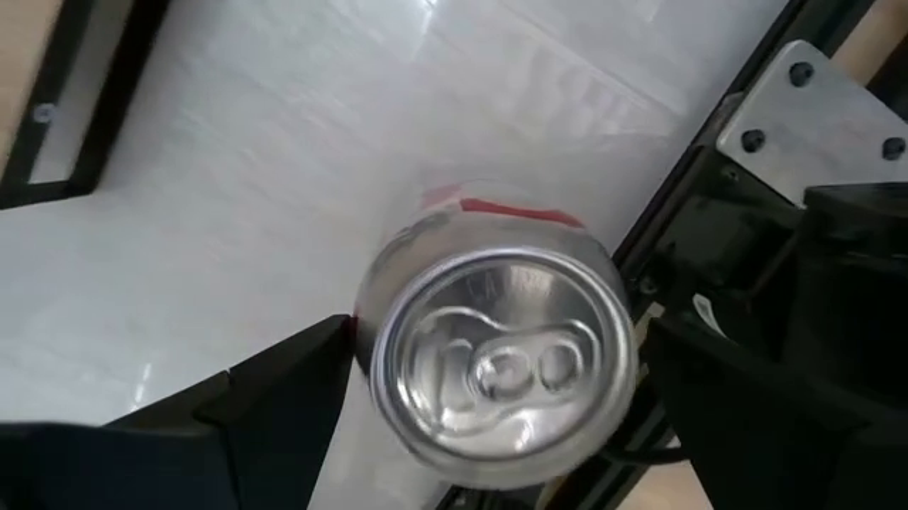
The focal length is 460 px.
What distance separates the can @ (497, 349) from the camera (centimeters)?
8.8
